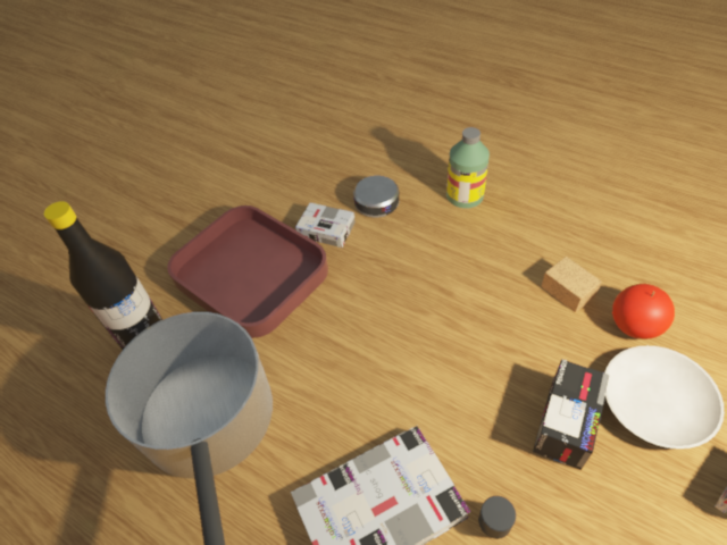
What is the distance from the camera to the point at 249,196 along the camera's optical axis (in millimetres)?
1116

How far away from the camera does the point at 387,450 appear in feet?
2.477

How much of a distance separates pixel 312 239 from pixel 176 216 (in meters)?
0.281

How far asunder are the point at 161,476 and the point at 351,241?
0.489 m

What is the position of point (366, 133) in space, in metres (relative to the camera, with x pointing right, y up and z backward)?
(0.006, 0.297, -1.214)

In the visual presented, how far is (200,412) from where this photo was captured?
832mm

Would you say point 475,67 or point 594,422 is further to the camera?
point 475,67

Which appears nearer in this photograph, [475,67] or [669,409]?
[669,409]

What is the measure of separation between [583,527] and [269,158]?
869 millimetres

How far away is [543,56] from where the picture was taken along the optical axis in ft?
4.433

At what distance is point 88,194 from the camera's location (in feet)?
3.775

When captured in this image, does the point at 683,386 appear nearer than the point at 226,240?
Yes

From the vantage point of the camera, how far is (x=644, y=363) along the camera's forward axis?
2.708 feet

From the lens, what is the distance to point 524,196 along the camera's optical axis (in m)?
1.067

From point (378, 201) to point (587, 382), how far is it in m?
0.476

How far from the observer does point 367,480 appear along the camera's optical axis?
0.732m

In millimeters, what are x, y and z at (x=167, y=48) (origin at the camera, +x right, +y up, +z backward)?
(-513, 587, -1487)

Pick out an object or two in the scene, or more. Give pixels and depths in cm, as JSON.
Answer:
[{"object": "book", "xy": [383, 497], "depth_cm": 71.7}, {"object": "can", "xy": [376, 196], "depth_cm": 104.2}, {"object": "bowl", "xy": [663, 396], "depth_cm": 80.1}, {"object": "cylinder", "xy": [496, 517], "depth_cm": 68.4}]
